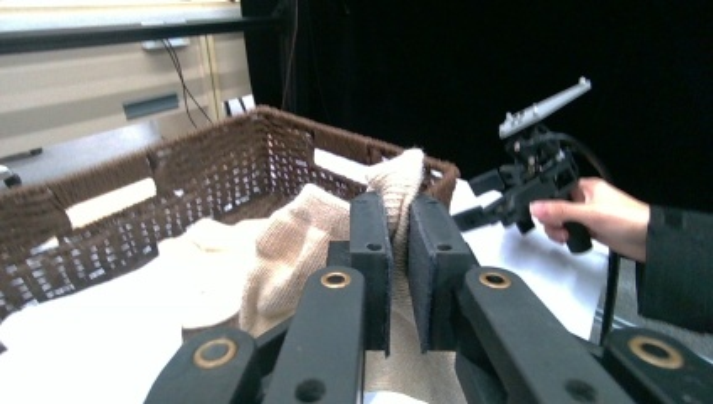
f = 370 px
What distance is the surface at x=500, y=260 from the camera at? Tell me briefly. From where the picture was taken, the surface at x=500, y=260 is about 41 centimetres away.
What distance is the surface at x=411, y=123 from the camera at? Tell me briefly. From where the picture was taken, the surface at x=411, y=123 is about 149 centimetres away.
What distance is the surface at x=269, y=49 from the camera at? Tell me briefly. From where the picture was taken, the surface at x=269, y=49 is about 154 centimetres away.
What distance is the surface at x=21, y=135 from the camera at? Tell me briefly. From where the picture was taken, the surface at x=21, y=135 is about 120 centimetres away.
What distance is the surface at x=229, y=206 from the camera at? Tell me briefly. From where the picture was taken, the surface at x=229, y=206 is about 45 centimetres away.
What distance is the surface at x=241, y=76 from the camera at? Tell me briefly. From where the picture was taken, the surface at x=241, y=76 is about 177 centimetres away.
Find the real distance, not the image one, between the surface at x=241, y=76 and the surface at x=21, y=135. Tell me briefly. The surface at x=241, y=76 and the surface at x=21, y=135 are 88 centimetres apart.
